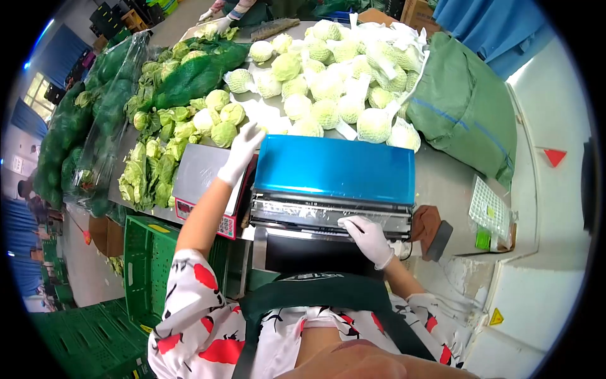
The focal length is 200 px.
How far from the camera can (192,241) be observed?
34.5cm

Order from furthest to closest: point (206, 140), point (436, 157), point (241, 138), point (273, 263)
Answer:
point (206, 140) > point (436, 157) > point (273, 263) > point (241, 138)

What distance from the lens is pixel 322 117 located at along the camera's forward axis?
0.669m

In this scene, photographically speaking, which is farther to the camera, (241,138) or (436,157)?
(436,157)

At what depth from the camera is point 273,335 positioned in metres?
0.191

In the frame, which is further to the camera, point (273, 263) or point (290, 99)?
point (290, 99)

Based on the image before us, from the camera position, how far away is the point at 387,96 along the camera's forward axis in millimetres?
647

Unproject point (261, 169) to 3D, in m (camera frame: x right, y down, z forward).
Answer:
(-0.112, -0.056, 0.577)

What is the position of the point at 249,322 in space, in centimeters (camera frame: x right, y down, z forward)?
(-7.2, 19.1, 22.3)

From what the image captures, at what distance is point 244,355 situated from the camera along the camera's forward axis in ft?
0.525

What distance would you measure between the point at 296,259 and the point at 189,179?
1.608 feet

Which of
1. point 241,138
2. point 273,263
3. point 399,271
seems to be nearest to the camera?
point 399,271

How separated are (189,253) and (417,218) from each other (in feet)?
2.456

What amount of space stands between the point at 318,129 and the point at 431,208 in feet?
1.772

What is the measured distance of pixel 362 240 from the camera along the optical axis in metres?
0.377

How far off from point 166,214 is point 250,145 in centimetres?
65.3

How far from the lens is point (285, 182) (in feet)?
1.869

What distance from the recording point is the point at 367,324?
208mm

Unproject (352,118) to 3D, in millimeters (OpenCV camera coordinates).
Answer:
(199, -264, 683)

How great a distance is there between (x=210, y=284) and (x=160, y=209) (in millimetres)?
730

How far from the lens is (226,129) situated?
69.7 centimetres

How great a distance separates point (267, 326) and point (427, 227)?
697mm

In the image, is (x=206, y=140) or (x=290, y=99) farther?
(x=206, y=140)
